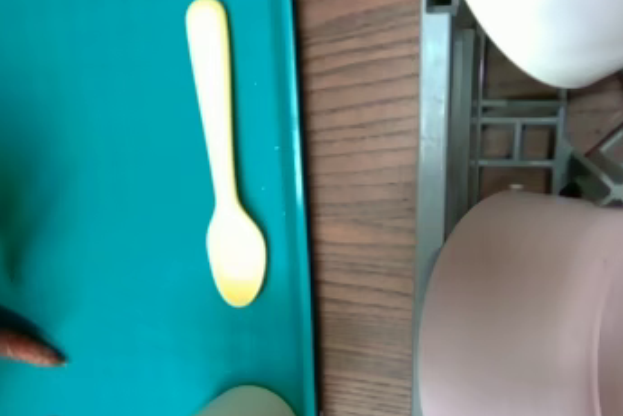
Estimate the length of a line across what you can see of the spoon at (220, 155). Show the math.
Physical span ~ 15.8 cm
Endpoints: (194, 2), (246, 305)
Span in pixels = sqrt((246 - 194)**2 + (305 - 2)**2) = 307 px
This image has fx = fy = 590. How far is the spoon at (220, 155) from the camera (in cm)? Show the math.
Depth = focal length * physical span / span in pixels = 590 * 15.8 / 307 = 30.4 cm
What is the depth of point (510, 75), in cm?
25.9
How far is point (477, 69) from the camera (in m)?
0.242
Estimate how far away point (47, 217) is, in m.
0.361
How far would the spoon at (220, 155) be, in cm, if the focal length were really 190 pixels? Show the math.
Depth = focal length * physical span / span in pixels = 190 * 15.8 / 307 = 9.8 cm
